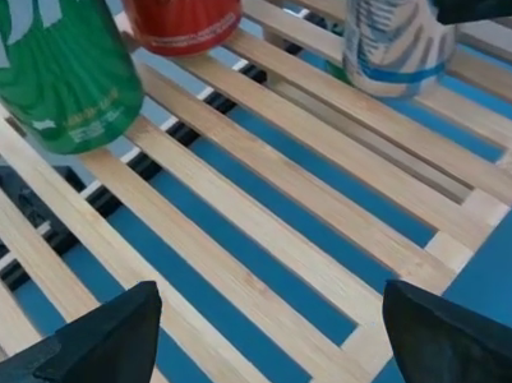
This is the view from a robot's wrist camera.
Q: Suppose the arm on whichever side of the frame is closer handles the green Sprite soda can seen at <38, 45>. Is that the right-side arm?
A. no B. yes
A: A.
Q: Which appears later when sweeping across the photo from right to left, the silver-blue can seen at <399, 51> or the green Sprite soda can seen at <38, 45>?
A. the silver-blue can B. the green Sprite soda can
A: B.
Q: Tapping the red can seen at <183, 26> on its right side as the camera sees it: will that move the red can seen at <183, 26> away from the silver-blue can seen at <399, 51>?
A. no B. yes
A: B.
